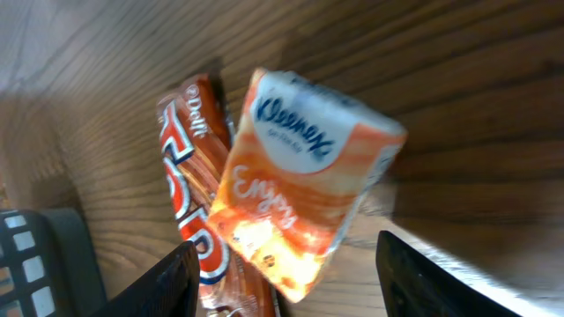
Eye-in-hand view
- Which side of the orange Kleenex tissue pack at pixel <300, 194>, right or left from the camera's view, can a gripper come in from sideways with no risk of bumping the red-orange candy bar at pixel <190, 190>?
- right
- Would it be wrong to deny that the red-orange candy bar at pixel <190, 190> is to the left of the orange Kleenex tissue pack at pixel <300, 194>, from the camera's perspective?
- yes
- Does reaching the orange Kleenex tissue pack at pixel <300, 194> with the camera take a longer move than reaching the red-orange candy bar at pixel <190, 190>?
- no
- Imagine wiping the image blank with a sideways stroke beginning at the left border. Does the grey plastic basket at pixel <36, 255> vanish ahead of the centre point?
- yes
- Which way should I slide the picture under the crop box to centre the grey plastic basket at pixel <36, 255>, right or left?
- right
